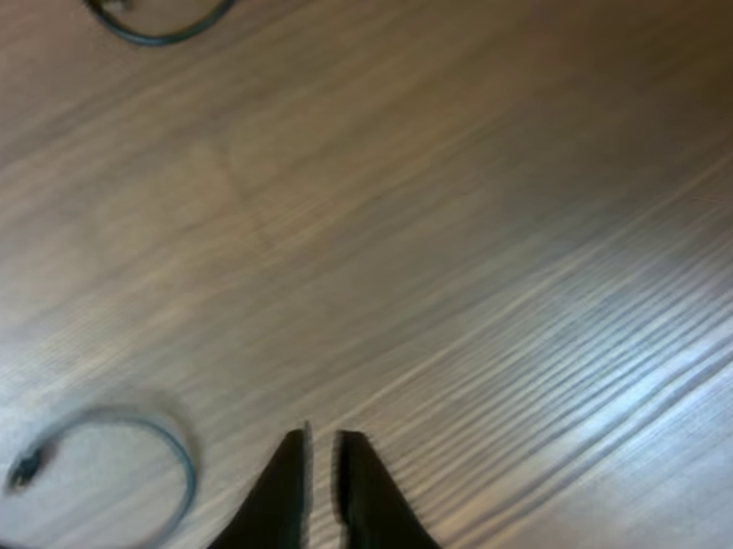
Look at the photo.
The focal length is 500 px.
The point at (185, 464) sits 33.5 cm from the camera.
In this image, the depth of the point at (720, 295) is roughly 40.5 cm.
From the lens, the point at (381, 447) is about 35.9 cm away.
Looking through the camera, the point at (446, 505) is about 36.8 cm away.
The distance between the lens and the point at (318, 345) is 35.1 cm.
